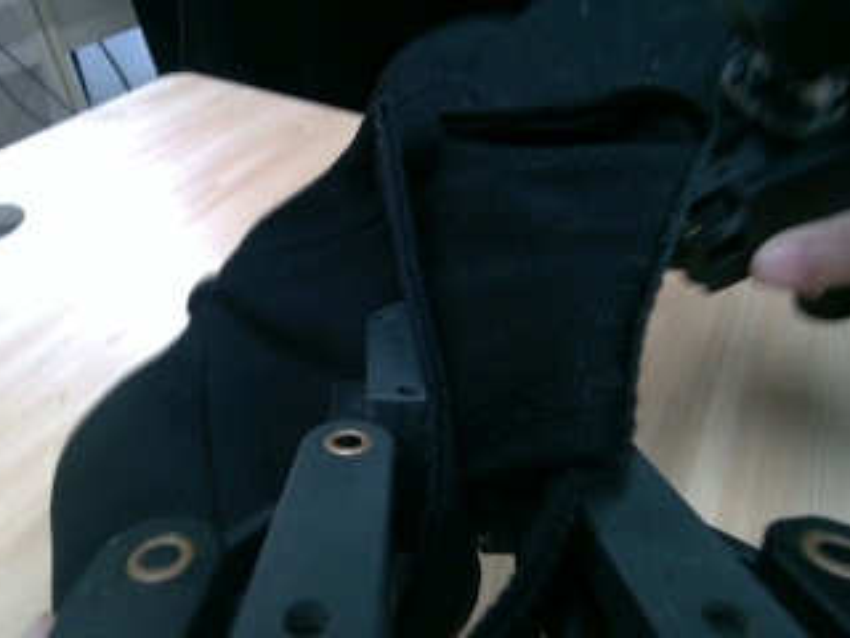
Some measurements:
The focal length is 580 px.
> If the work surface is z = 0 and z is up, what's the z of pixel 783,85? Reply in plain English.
Its height is 13.0cm.
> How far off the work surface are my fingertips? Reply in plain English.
The drop is 11.5cm.
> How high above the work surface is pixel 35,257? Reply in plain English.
It's 0.0cm up.
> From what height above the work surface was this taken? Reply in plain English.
The camera is at 19.8cm.
